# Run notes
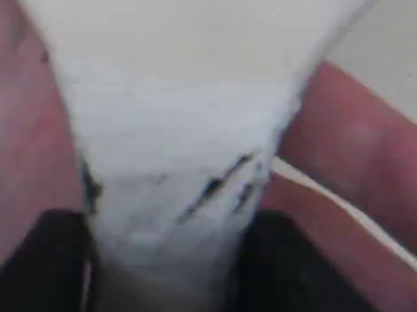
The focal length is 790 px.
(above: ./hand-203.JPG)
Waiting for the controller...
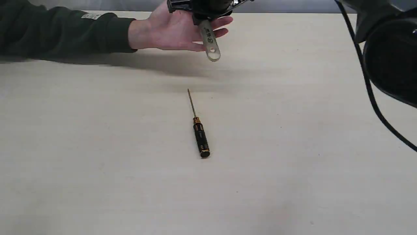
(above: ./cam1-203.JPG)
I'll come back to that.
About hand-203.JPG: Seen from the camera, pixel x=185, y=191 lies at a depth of 116 millimetres.
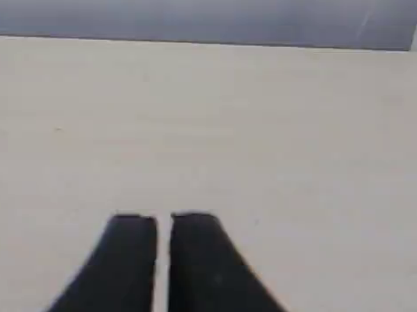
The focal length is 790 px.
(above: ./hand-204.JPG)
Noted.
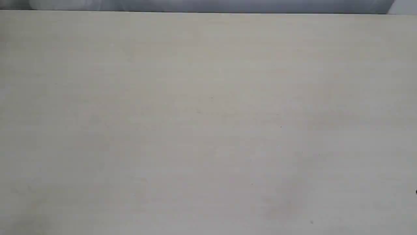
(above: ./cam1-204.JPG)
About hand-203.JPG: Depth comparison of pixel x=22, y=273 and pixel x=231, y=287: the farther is pixel x=231, y=287.
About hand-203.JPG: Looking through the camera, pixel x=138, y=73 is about 110 millimetres away.
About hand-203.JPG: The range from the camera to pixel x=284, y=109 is 113 millimetres.
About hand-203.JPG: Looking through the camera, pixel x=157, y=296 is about 121 millimetres away.
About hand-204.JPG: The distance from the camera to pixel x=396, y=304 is 429 millimetres.
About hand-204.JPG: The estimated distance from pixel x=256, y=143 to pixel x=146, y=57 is 160 millimetres.
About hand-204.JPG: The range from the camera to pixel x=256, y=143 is 562 millimetres.
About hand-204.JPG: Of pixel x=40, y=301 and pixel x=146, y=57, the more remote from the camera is pixel x=146, y=57.
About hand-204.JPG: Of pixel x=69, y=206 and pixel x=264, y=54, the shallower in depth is pixel x=69, y=206.
